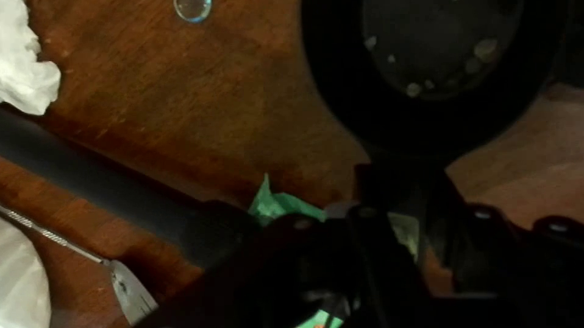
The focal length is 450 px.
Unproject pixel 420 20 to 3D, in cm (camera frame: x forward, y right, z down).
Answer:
(17.0, 5.0, -5.6)

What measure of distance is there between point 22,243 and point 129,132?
115mm

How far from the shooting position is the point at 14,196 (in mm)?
314

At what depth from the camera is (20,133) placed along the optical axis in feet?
0.833

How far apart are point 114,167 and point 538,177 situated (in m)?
0.211

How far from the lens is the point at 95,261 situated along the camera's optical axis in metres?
0.307

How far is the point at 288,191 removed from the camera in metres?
0.243

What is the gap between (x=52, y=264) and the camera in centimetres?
32.3

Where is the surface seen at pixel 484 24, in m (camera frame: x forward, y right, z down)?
(0.161, 0.072, -0.052)

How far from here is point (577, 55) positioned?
16.2 centimetres

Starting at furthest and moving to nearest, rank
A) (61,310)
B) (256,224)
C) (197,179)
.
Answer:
(61,310), (197,179), (256,224)

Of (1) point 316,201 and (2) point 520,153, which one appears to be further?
(1) point 316,201

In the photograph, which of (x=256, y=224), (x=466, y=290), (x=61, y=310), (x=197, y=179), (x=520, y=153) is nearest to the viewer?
(x=466, y=290)

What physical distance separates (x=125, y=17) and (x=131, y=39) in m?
0.012

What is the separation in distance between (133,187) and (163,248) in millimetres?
69

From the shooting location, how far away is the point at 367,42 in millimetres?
179

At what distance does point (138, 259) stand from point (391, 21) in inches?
8.70

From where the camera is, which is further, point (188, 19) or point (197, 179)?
point (197, 179)

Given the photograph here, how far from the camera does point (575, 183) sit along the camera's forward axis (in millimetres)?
196

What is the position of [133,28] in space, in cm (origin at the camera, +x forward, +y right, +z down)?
(24.2, -8.5, -7.3)

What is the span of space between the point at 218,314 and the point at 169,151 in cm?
18.5

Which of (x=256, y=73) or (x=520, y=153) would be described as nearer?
(x=520, y=153)

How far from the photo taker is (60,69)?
0.872 feet
